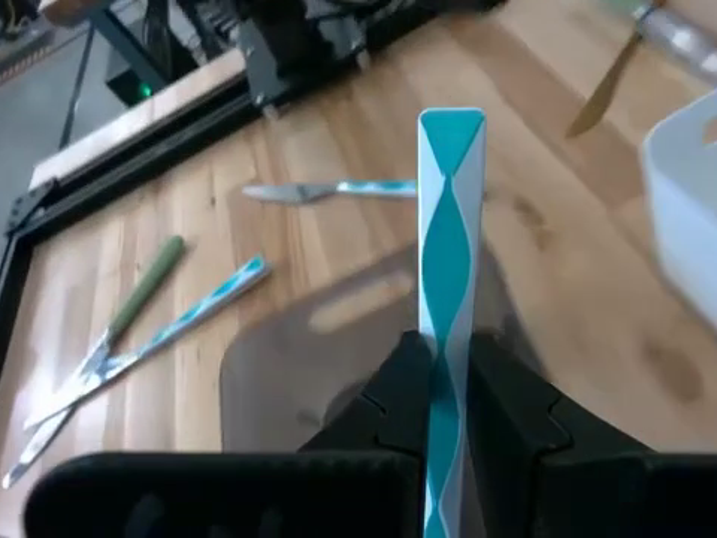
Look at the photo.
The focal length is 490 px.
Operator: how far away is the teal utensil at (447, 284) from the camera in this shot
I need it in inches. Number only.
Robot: 3.5
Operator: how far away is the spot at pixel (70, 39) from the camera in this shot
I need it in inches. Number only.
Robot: 158.8
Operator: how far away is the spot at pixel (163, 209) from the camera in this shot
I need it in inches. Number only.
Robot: 19.4
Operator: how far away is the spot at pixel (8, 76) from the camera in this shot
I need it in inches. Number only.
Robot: 163.6
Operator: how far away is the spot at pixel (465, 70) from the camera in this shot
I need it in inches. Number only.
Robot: 16.0
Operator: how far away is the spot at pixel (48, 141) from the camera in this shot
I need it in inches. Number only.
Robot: 121.7
